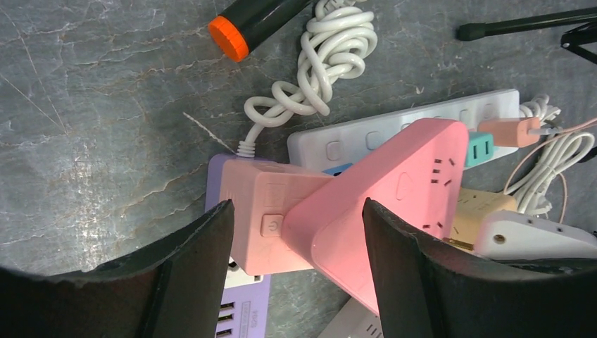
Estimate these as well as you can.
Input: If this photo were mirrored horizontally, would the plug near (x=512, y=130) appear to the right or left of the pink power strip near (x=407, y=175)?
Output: Left.
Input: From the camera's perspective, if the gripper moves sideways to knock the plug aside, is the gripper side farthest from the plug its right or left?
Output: Left.
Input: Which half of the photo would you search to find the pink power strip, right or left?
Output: Right.
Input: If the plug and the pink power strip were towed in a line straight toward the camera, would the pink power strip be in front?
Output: Yes.
